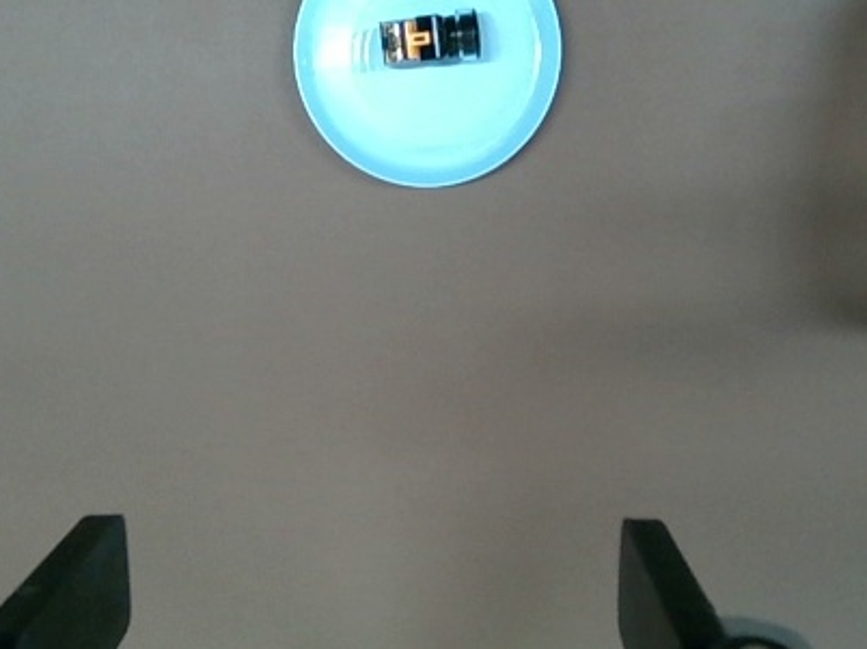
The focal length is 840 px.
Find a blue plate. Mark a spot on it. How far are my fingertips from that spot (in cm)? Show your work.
Where the fingertips would meet: pixel (375, 564), depth ~ 16.4 cm
Blue plate: pixel (447, 121), depth ~ 59.5 cm
Forward = object depth - fingertip depth = 59.5 - 16.4 = 43.1 cm
Right of the fingertips ~ 2.5 cm
Down from the fingertips ~ -15.2 cm
Total distance = sqrt(forward**2 + right**2 + down**2) = sqrt(43.1**2 + 2.5**2 + (-15.2)**2) = 45.8 cm
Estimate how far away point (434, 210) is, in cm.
61.2
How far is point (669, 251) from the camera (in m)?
0.61
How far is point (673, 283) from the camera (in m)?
0.61
